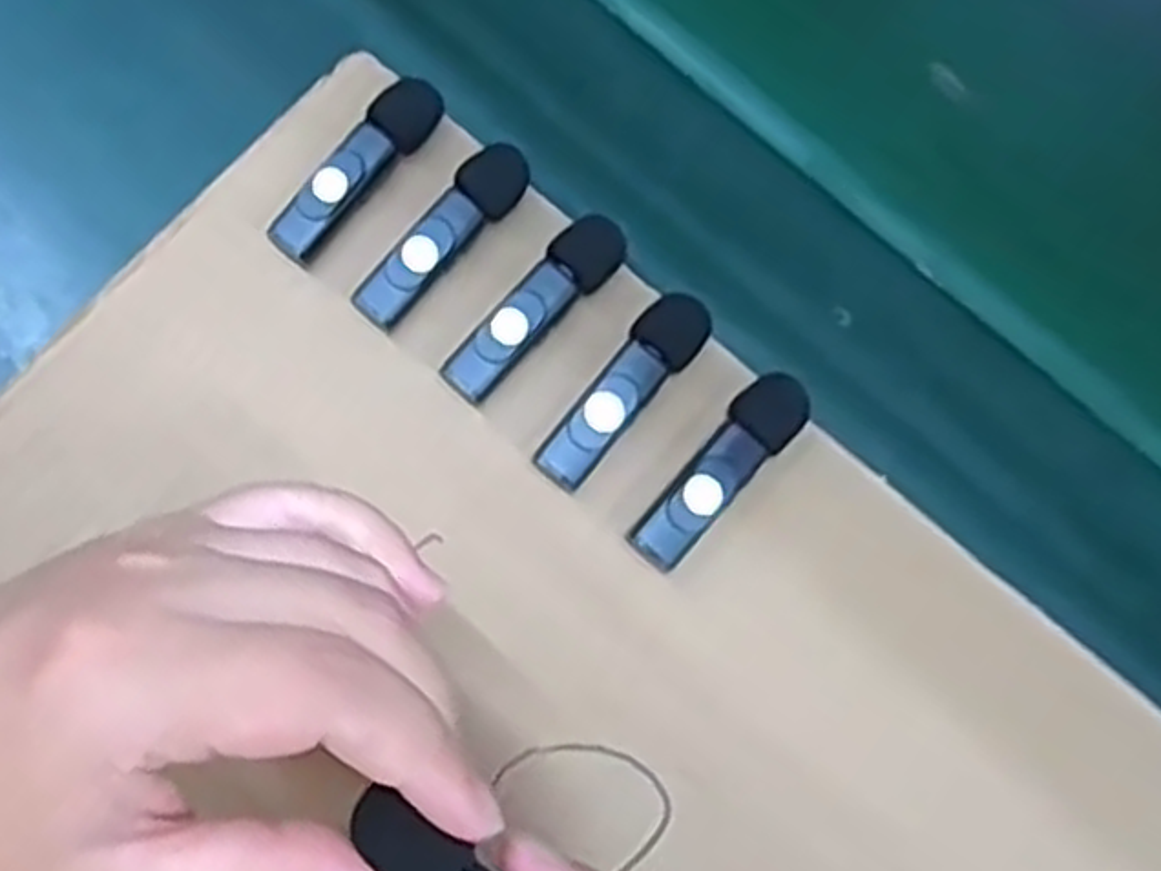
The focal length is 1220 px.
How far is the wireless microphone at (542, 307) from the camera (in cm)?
35.2
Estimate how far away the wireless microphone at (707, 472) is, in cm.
34.3
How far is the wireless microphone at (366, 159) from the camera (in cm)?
36.1
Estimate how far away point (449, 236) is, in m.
0.351
